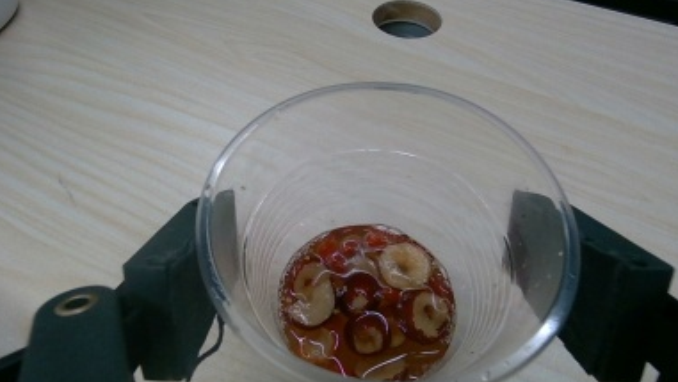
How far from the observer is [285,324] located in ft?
0.34

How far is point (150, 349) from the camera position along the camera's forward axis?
6.7 centimetres

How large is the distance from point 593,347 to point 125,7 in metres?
0.34

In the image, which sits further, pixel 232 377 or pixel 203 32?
pixel 203 32

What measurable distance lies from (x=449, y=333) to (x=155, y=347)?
0.08m

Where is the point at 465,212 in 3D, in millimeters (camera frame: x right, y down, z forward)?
(38, 6, 115)

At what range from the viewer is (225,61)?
9.71 inches

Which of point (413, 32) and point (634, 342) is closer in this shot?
point (634, 342)

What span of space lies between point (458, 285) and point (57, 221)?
17.9 cm

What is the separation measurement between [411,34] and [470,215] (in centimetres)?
20.8

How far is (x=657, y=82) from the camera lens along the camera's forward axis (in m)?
0.24

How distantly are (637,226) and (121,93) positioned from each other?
0.934ft

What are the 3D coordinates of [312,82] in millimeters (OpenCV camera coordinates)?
(-16, -66, 236)

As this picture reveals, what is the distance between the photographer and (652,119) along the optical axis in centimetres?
22.2

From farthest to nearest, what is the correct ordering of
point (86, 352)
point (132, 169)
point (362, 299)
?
point (132, 169)
point (362, 299)
point (86, 352)

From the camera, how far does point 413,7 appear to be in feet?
0.96

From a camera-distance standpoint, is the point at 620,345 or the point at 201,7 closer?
the point at 620,345

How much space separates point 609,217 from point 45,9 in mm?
385

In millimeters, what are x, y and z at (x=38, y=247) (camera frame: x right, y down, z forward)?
(-134, 25, 170)

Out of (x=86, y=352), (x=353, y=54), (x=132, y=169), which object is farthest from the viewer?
(x=353, y=54)

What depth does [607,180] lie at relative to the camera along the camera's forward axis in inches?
7.72

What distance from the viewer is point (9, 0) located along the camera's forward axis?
0.866 ft

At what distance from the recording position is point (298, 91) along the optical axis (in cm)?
23.1
